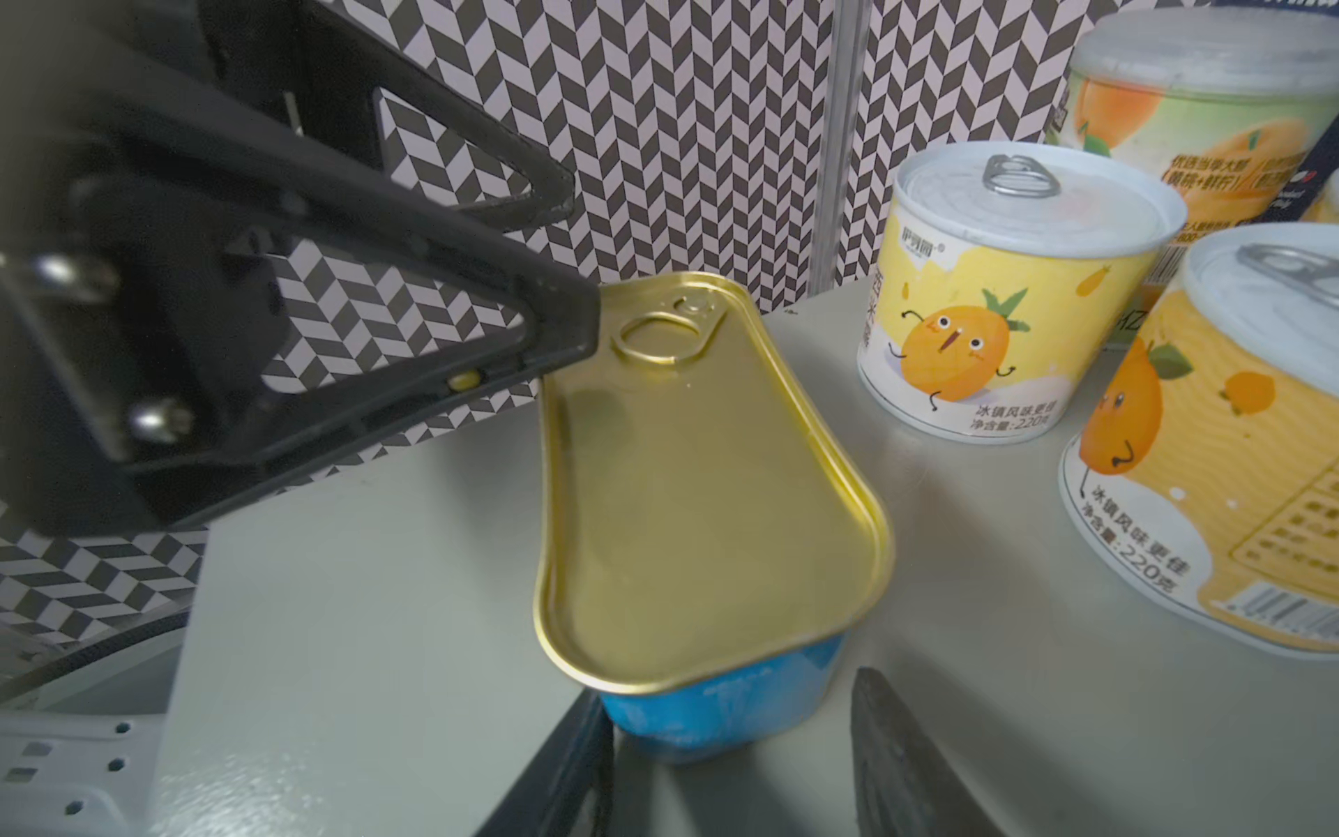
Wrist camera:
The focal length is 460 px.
Question: What is the distance between the camera and the round white-lidded can at (1025, 234)? Roughly is fine.
Answer: I'd estimate 0.12 meters.

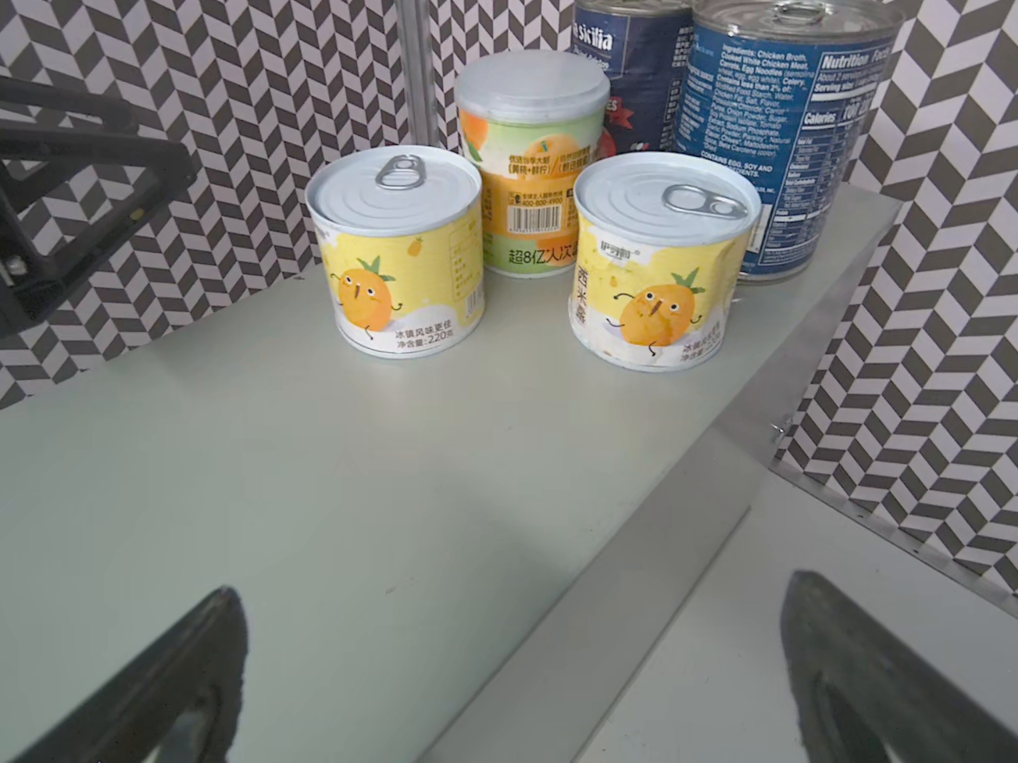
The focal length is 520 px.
Question: What is the distance between the camera and the round white-lidded can at (669, 211)? Roughly is fine.
Answer: I'd estimate 0.21 meters.

